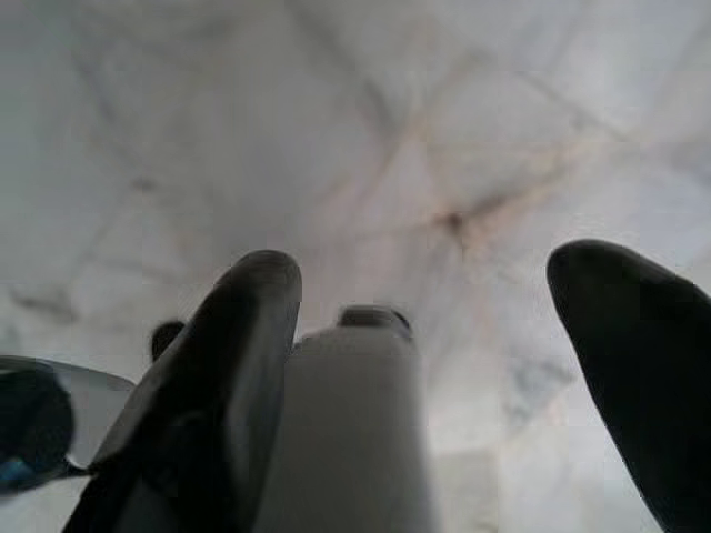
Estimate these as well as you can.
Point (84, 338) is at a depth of 0.636 m.
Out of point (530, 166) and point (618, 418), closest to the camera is point (618, 418).
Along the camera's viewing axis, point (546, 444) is 0.598 m out.
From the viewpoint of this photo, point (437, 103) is 0.619 m away.
